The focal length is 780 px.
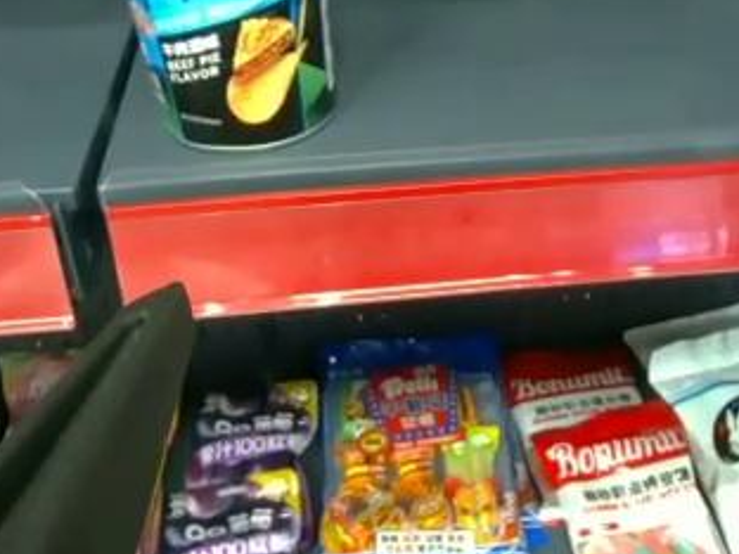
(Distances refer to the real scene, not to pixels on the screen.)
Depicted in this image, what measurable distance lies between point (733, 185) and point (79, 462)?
9.33 inches

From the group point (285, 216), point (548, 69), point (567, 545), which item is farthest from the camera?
point (567, 545)

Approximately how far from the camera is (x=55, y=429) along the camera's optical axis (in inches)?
3.75

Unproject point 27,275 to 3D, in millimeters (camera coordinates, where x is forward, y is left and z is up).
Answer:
(255, 108, 0)

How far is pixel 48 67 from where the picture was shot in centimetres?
32.9

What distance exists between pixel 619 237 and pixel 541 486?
0.381 m

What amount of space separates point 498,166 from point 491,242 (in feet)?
0.082

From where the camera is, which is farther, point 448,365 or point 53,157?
point 448,365

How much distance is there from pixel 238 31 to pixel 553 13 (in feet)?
0.556

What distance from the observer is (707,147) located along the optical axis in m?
0.261

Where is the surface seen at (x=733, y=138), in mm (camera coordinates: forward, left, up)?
(265, -127, 49)

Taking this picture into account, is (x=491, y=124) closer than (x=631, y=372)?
Yes

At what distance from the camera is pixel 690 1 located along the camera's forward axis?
360 millimetres

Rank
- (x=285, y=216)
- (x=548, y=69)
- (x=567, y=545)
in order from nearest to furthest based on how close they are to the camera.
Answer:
1. (x=285, y=216)
2. (x=548, y=69)
3. (x=567, y=545)

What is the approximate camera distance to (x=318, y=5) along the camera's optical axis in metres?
0.259

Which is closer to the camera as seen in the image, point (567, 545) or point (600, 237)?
point (600, 237)

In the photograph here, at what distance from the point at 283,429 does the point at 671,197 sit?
0.447 m

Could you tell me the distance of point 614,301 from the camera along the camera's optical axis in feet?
2.423

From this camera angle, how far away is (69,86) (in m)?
0.315

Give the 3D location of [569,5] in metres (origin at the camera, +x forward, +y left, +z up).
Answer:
(0.358, -0.092, 0.124)

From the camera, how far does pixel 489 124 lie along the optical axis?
0.278 m

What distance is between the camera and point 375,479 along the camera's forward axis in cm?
58.9

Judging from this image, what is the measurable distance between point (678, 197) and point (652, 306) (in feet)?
1.724
